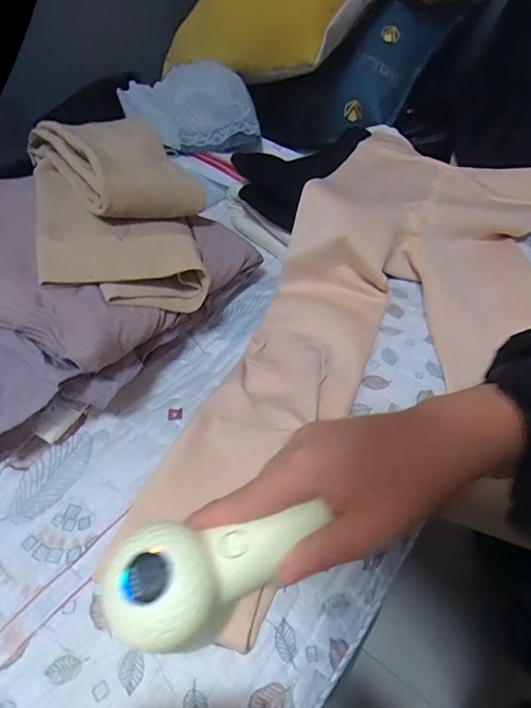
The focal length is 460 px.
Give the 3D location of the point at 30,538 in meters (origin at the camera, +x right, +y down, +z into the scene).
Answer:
(-0.164, 0.129, 0.321)

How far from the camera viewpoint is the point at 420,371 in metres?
0.415

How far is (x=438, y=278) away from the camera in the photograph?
484mm

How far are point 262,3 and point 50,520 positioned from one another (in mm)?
949

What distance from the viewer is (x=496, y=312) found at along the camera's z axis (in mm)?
463

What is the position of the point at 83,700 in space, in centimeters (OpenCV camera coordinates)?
(-9.8, 18.7, 24.8)

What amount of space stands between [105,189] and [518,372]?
362mm

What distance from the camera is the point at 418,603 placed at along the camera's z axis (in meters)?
0.634

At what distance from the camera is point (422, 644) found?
615 mm

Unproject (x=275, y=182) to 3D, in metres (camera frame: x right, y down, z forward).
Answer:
(0.012, -0.206, 0.551)

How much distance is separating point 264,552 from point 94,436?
0.209 meters

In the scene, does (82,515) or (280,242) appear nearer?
(82,515)

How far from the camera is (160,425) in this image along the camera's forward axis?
388mm

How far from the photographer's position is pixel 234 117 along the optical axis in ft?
2.226

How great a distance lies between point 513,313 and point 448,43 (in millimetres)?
551

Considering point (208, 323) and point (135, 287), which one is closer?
point (135, 287)

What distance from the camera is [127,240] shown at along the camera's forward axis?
409 mm

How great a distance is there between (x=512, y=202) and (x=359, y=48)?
33.0 centimetres

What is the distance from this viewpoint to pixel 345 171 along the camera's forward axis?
0.560m

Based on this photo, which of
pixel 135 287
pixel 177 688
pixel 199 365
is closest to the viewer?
pixel 177 688

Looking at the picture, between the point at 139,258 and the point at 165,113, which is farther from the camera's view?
the point at 165,113

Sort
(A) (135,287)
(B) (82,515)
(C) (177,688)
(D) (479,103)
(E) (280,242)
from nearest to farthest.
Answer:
(C) (177,688) < (B) (82,515) < (A) (135,287) < (E) (280,242) < (D) (479,103)

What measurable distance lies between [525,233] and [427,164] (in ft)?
0.493
